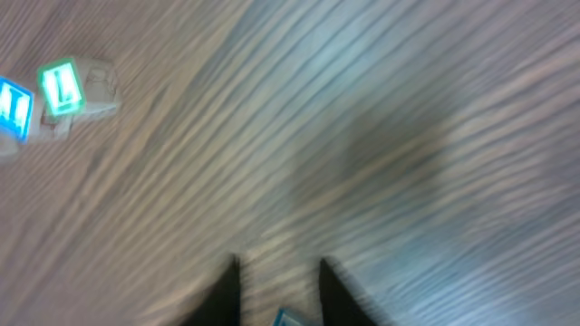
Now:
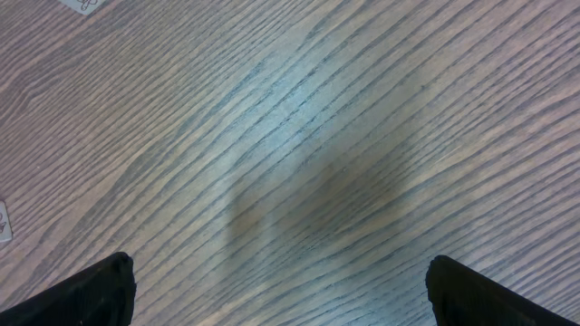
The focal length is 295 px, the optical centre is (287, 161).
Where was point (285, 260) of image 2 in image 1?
[438, 110]
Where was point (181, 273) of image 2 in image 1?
[308, 134]
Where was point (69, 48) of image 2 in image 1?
out of view
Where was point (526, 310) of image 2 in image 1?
on the gripper
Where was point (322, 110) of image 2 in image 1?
out of view
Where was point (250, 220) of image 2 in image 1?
[395, 62]
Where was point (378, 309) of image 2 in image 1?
[561, 165]
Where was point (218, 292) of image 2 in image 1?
[352, 153]
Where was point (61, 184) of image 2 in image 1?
[167, 41]
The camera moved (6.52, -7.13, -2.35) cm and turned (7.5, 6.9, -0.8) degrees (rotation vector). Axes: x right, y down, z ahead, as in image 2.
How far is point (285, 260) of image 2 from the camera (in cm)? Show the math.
Match in image 1: (438, 110)
Lens distortion: small
Corrected for the turn = (438, 110) rotated by (-7.5, -6.9, 0.8) degrees = (394, 152)
Disparity in x = 394 − 285 = 109 px
Pixels from centre = 394 − 287 = 107 px
Depth = (focal length × move right − pixels from centre × move ahead) ÷ disparity = (295 × 6.52 − 107 × (-2.35)) ÷ 109 = (1923.4 − (-251.45)) ÷ 109 = 2174.85 ÷ 109 = 20.0 cm
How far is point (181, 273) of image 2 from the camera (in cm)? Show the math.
Match in image 1: (308, 134)
Lens distortion: small
Corrected for the turn = (308, 134) rotated by (-7.5, -6.9, 0.8) degrees = (272, 173)
Disparity in y = 173 − 273 = -100 px
Pixels from centre = 173 − 161 = 12 px
Depth = (focal length × move down − pixels from centre × move ahead) ÷ disparity = (295 × (-7.13) − 12 × (-2.35)) ÷ (-100) = (-2103.35 − (-28.2)) ÷ (-100) = -2075.15 ÷ (-100) = 20.8 cm
